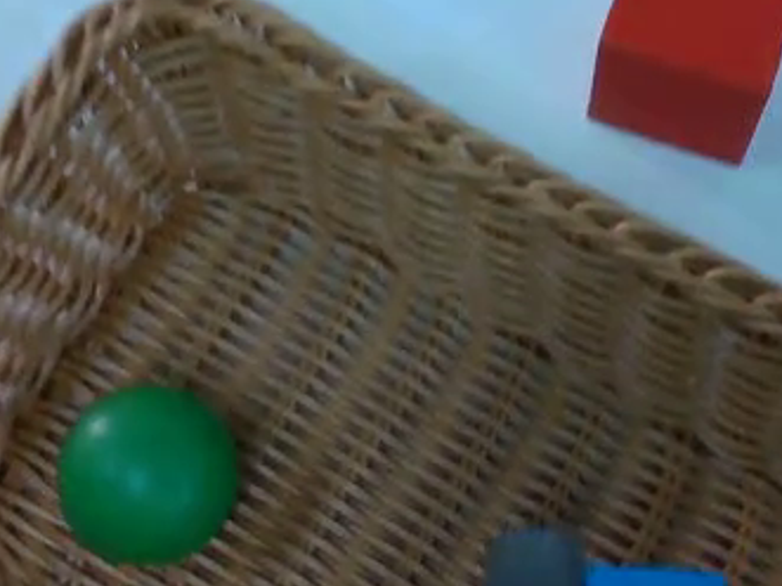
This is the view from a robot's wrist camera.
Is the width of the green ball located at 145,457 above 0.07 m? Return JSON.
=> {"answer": false}
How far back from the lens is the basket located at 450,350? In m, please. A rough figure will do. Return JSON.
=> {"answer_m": 0.40}
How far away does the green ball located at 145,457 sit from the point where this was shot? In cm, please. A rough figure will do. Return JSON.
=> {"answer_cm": 36}
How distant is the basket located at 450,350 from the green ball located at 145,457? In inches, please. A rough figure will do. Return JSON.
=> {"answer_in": 4}
